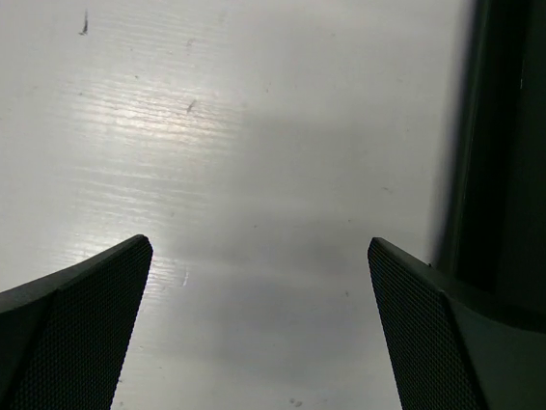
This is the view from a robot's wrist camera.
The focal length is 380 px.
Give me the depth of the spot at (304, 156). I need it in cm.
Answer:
Estimated at 25.2 cm.
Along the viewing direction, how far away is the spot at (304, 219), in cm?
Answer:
25.5 cm, roughly.
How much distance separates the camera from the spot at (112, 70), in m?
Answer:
It's about 0.232 m away.
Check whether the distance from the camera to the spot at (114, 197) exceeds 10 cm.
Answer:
yes
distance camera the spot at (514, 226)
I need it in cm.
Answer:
It's 20.2 cm away.
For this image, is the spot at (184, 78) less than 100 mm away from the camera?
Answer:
no
